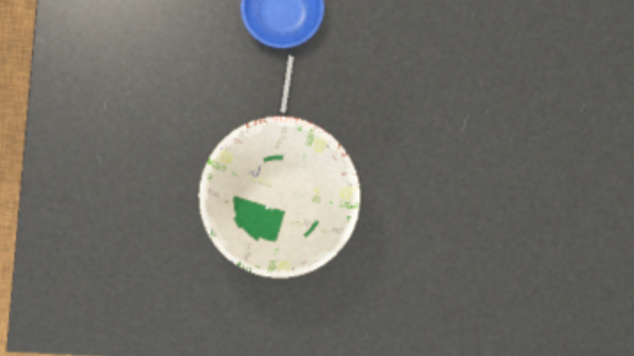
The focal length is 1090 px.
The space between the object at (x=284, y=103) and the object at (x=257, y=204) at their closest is 3.4 cm.
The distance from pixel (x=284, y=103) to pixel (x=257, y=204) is 10.6 cm.
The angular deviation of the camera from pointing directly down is 5 deg.
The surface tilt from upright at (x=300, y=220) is 89 deg.
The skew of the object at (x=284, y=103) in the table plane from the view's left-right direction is 82 deg.
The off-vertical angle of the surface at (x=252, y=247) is 31 deg.
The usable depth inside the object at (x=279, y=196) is 7.0 cm.
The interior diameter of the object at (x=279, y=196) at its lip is 14.2 cm.
